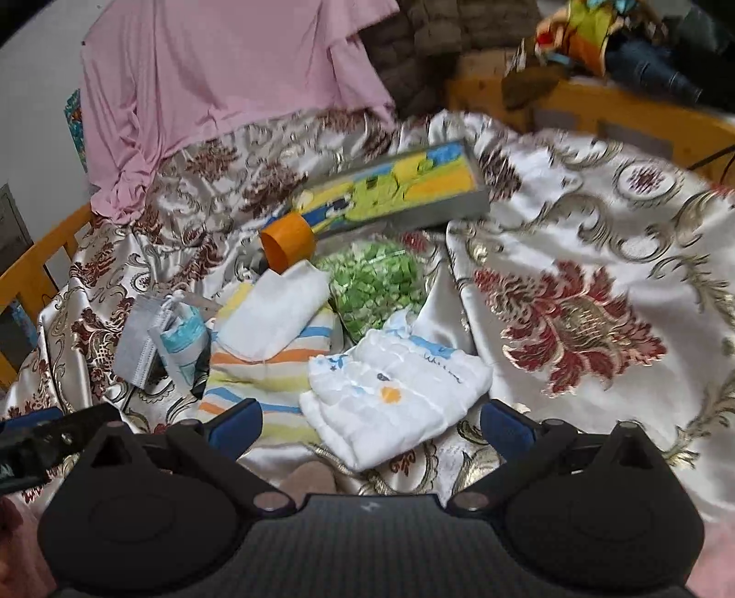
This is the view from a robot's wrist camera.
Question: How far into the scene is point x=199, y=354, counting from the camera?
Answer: Approx. 29.7 centimetres

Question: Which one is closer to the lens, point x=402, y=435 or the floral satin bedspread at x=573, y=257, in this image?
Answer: Point x=402, y=435

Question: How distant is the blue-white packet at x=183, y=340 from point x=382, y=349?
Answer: Approx. 18.6 centimetres

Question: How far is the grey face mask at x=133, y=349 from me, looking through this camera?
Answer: Approx. 28.5 centimetres

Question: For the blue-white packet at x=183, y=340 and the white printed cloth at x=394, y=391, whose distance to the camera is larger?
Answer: The blue-white packet

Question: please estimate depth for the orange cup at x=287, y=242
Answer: Approx. 33.3 centimetres

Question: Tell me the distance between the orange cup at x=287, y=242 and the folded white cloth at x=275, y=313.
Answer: Approx. 8.6 centimetres

